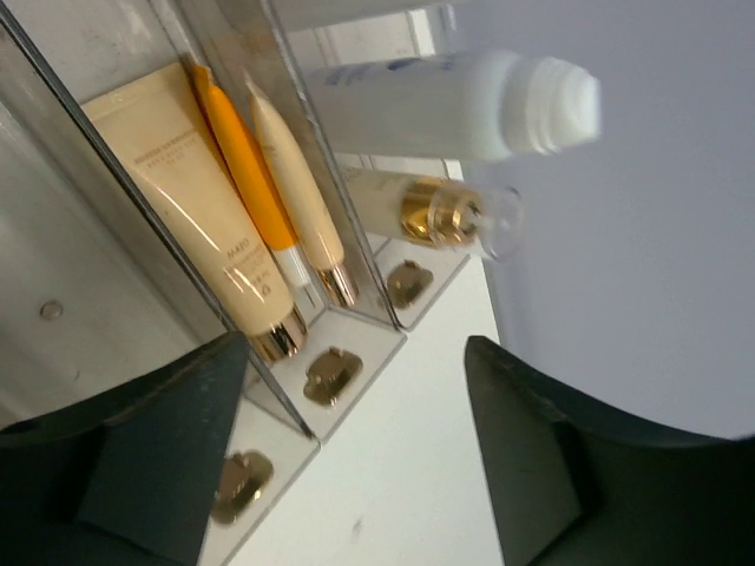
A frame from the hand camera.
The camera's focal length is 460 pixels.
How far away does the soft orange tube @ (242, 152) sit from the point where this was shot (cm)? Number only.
19.9
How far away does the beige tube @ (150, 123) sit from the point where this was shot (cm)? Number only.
19.1
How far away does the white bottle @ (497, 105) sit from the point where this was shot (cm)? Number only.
16.8
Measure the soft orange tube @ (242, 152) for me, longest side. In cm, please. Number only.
11.1
